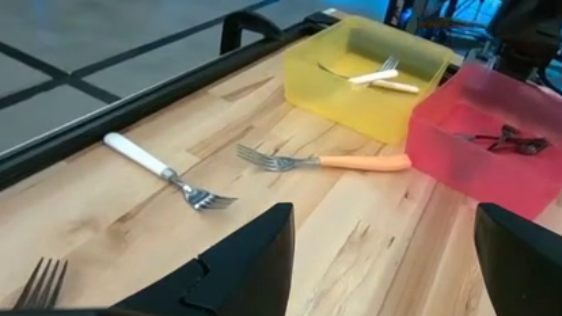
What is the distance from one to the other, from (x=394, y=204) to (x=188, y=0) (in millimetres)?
2916

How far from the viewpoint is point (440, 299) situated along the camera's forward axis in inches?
14.39

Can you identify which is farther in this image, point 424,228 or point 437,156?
point 437,156

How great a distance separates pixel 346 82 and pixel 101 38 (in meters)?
2.212

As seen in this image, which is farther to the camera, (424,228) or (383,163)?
(383,163)

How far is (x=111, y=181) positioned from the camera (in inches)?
17.00

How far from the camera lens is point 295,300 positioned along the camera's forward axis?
1.154 feet

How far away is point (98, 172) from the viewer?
43.9 cm

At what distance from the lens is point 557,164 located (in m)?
0.530

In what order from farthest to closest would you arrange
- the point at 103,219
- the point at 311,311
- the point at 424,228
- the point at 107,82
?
1. the point at 107,82
2. the point at 424,228
3. the point at 103,219
4. the point at 311,311

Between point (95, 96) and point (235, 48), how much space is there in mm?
1439

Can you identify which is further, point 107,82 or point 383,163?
point 107,82

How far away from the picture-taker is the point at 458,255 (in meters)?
0.409

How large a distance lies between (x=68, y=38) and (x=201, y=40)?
659 millimetres

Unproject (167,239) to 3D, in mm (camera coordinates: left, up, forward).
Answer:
(92, -68, 385)

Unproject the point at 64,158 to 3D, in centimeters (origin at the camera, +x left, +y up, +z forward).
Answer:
(20.2, 0.0, 44.8)

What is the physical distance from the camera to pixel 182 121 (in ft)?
1.726

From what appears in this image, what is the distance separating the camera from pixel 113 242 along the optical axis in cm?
37.7

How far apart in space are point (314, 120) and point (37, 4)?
2621 mm

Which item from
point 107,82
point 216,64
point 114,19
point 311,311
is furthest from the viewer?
point 114,19

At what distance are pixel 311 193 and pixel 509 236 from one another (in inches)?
14.73

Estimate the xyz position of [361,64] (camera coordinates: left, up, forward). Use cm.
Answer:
(-13.7, 15.8, 72.5)

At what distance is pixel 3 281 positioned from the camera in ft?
1.113
